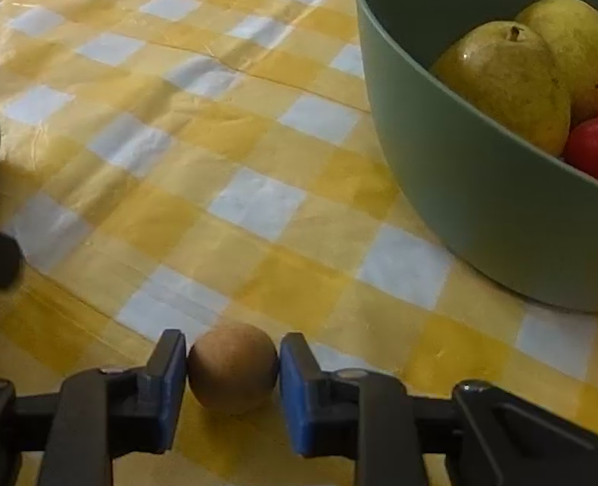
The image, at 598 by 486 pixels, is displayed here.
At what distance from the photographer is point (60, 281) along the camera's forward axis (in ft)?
0.62

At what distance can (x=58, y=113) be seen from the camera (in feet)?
0.80

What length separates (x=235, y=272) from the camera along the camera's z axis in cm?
19.9

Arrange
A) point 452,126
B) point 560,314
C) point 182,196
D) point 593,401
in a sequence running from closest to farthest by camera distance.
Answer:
point 452,126 → point 593,401 → point 560,314 → point 182,196

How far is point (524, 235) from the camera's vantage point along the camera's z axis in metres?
0.16

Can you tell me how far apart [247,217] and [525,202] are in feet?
0.35

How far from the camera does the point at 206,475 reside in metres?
0.15

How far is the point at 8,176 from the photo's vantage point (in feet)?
0.72

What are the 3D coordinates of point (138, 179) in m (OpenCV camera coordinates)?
(-0.065, -0.026, 0.223)

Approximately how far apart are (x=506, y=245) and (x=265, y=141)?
11.7 cm

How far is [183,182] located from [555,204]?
0.469 ft

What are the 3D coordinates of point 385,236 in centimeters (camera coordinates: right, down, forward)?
(3.3, -0.2, 21.3)

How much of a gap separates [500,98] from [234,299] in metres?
0.12

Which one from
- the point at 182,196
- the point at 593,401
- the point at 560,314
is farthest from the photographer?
the point at 182,196

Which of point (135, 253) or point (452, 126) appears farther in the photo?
point (135, 253)

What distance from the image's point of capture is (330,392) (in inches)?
4.08

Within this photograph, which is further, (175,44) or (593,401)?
(175,44)

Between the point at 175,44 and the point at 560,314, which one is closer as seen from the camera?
the point at 560,314

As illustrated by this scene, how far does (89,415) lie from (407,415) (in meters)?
0.05

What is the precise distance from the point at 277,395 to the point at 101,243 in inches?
3.44

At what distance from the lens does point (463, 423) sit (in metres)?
0.09

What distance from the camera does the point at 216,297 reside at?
19.2cm

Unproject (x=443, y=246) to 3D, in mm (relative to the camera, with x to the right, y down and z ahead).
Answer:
(55, 2, 212)
